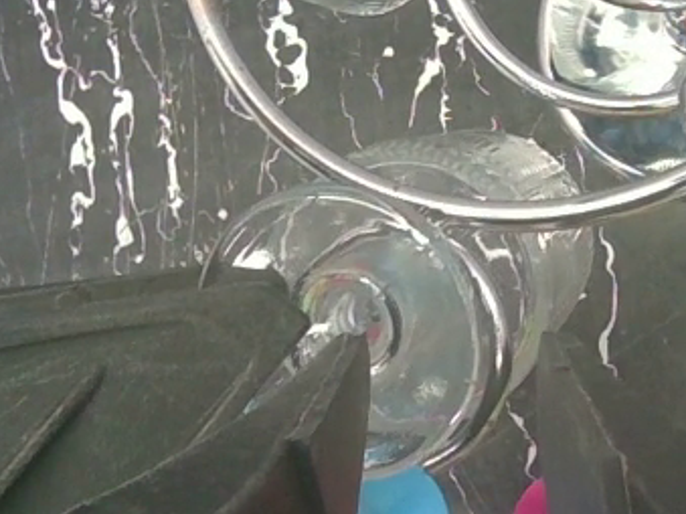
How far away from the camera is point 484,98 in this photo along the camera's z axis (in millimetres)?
405

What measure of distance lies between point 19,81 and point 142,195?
13.5 centimetres

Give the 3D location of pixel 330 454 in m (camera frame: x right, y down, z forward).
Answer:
(-0.001, 0.025, 0.112)

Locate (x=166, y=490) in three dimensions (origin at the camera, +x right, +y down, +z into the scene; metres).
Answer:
(-0.016, 0.021, 0.082)

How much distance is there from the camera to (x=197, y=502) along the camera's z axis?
0.08m

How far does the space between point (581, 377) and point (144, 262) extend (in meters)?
0.45

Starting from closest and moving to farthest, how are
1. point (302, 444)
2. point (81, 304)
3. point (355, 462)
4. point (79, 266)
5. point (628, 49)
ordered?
1. point (302, 444)
2. point (355, 462)
3. point (81, 304)
4. point (628, 49)
5. point (79, 266)

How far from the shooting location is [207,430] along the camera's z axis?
15.8 cm

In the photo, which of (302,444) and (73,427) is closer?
(302,444)

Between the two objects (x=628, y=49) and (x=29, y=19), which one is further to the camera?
(x=29, y=19)

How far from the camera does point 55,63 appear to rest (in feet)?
1.90

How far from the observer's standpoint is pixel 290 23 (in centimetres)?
46.8

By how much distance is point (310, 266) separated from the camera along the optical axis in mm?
169

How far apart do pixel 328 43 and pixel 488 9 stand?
0.09 m

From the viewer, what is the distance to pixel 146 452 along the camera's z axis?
0.518 feet

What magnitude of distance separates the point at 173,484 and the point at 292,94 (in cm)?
40.1

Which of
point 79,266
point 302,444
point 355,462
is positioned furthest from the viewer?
point 79,266

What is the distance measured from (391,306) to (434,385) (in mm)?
16

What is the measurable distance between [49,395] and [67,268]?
44.4 centimetres

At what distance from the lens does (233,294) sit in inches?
6.30

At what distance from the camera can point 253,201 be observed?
1.606 feet

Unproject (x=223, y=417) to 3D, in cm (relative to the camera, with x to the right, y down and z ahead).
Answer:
(-2.0, 2.8, 15.9)

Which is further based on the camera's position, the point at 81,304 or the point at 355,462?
the point at 81,304
